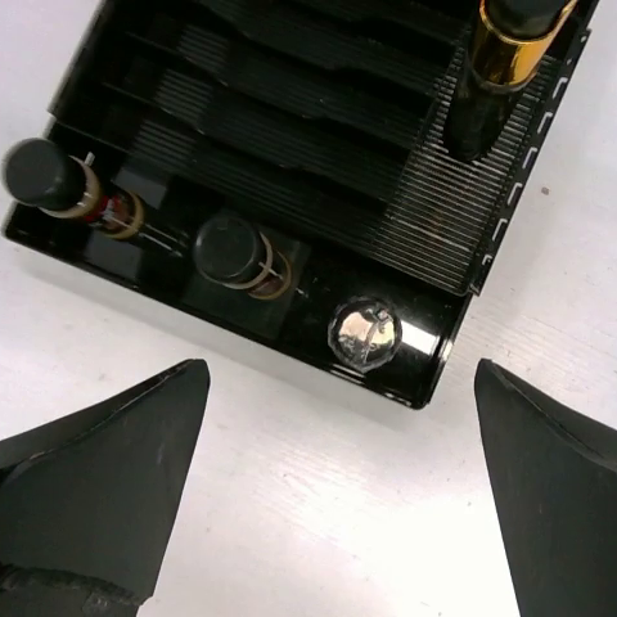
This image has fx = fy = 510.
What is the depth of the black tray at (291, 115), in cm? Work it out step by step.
Real span: about 32.8 cm
Edges: (90, 31), (514, 208)
Apparent span = sqrt((514 - 90)^2 + (208 - 31)^2) = 459 px
Depth = focal length * real span / apparent span = 510 * 32.8 / 459 = 36.4 cm
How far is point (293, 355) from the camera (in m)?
0.351
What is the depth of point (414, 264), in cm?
37.9
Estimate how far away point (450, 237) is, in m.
0.378
